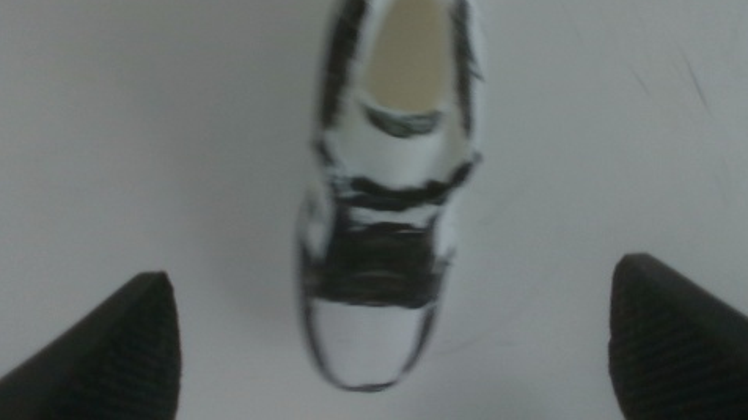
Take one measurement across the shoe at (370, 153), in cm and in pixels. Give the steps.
True size ≈ 5.4 cm
Edges: (314, 144), (472, 170)
Apparent size = √((472 − 314)² + (170 − 144)²) = 160 px
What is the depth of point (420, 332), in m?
0.252
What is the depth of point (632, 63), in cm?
24.8
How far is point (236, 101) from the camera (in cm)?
25.4
